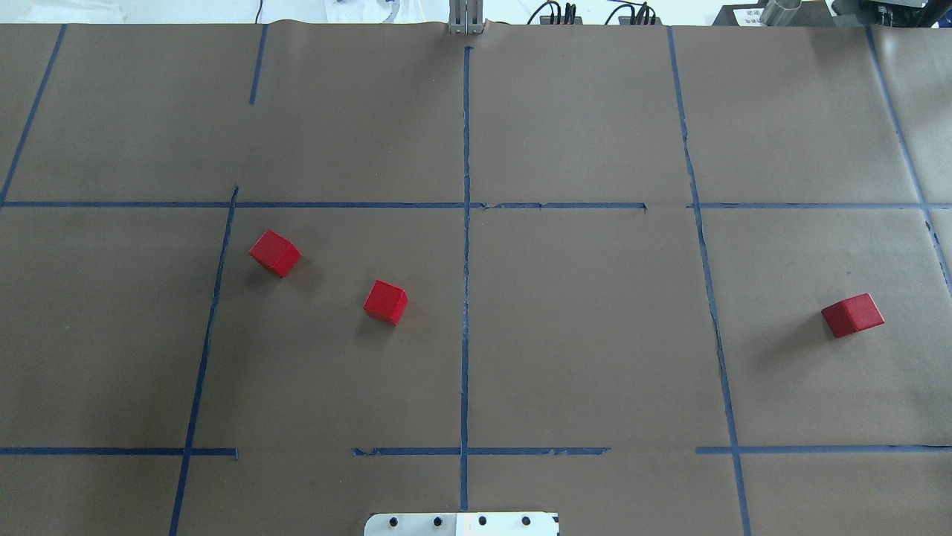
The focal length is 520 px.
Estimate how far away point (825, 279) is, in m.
0.855
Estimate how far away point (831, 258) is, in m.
0.863
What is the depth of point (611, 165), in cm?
93.0
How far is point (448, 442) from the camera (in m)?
0.759
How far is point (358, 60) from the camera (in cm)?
101.0
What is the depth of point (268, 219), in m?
0.888
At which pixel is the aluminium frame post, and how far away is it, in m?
(465, 17), 0.994 m
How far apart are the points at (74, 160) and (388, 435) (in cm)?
75.0
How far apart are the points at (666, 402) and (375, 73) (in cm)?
77.8
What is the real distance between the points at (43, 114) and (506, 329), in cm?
93.3
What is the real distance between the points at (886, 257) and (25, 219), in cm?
144.4
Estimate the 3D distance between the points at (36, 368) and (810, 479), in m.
1.160
